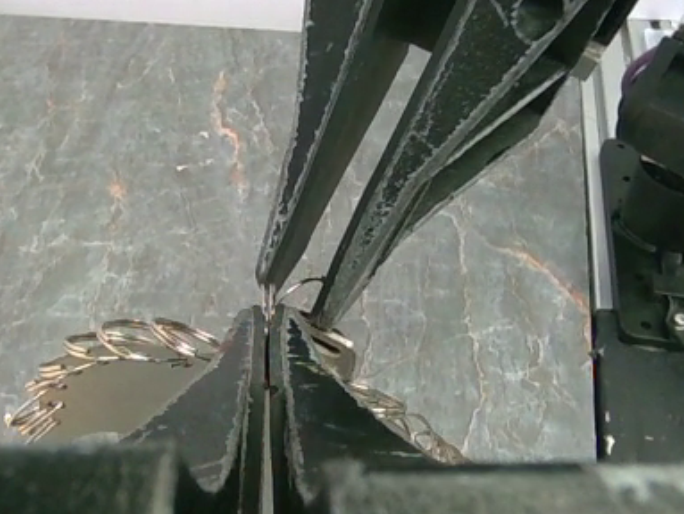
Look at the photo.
depth to the spot at pixel (506, 231) (inches)	20.8
viewer distance to the spot at pixel (302, 174) (inches)	5.8
3D distance between the spot at pixel (302, 174) and the spot at pixel (588, 500) (inches)	4.6
depth at the spot at pixel (588, 500) (inches)	1.3
the spot at pixel (118, 109)/the spot at pixel (608, 227) closer to camera	spot at pixel (608, 227)
dist the spot at pixel (506, 231) to the spot at pixel (445, 288) (inches)	2.9
closer: the spot at pixel (445, 288) or the spot at pixel (141, 359)	spot at pixel (141, 359)
point-to-point distance the spot at pixel (608, 227)–the spot at pixel (141, 359) (inches)	16.7
